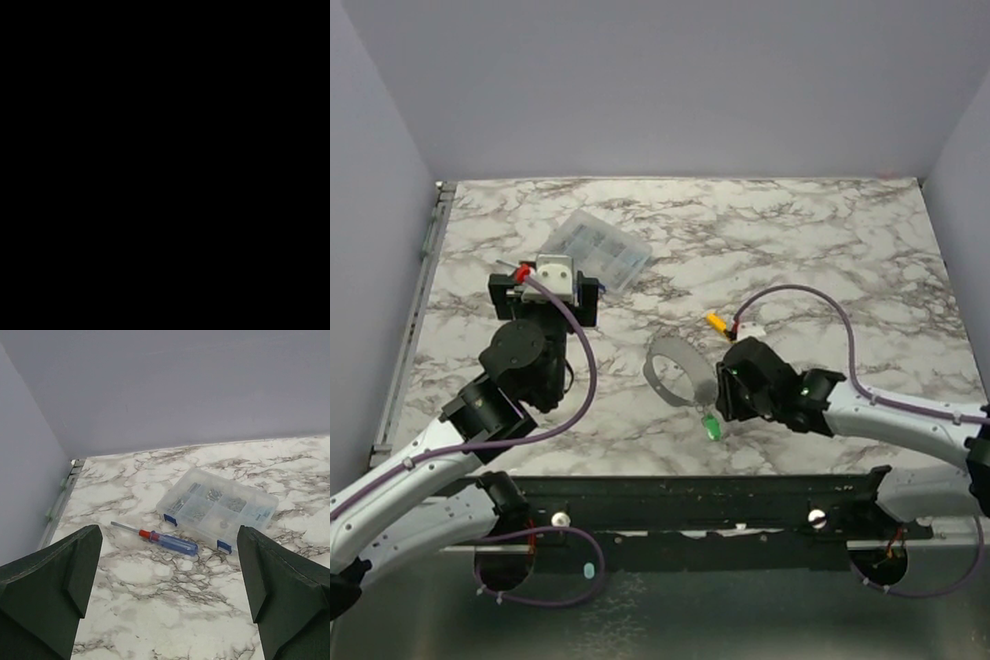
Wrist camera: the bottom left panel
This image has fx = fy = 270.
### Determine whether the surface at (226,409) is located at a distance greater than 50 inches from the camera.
No.

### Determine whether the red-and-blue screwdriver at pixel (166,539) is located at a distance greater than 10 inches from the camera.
Yes.

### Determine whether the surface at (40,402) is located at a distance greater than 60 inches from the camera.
No.

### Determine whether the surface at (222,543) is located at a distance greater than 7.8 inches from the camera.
Yes.

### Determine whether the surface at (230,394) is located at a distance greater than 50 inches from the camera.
No.

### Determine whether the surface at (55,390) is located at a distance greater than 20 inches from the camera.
Yes.

